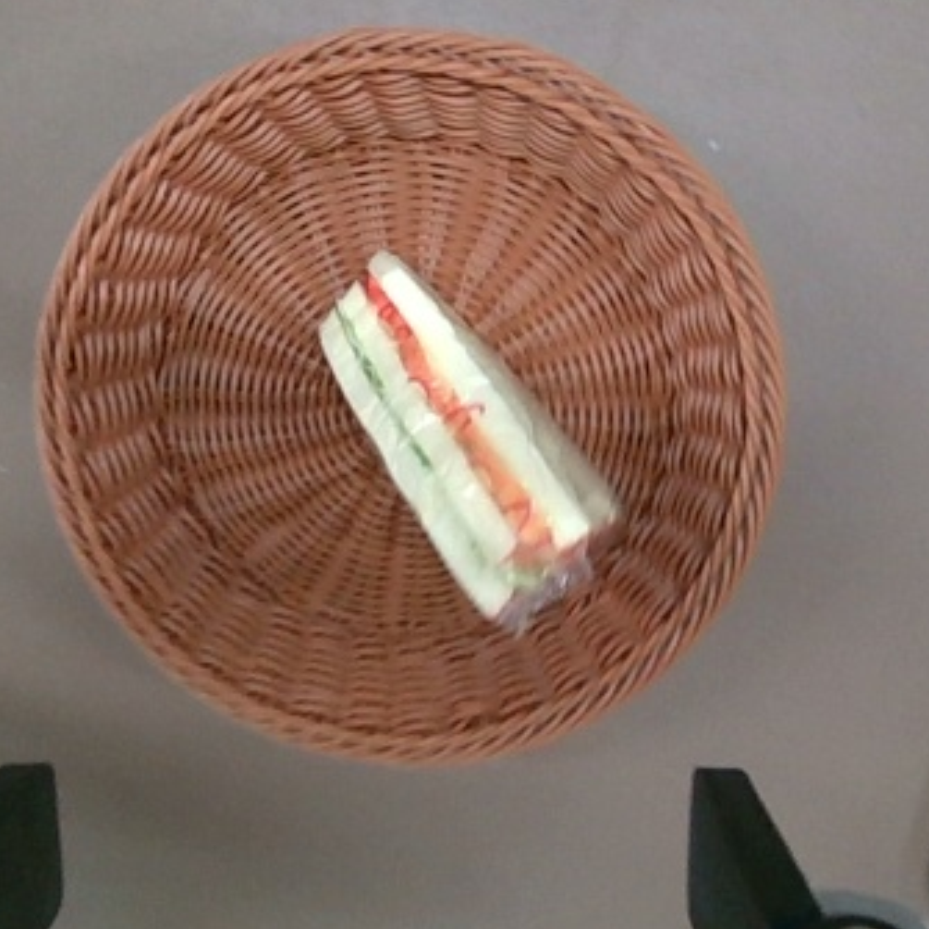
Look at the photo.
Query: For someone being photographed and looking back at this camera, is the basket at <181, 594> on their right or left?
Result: right
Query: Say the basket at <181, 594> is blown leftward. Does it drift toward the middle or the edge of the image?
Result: the edge
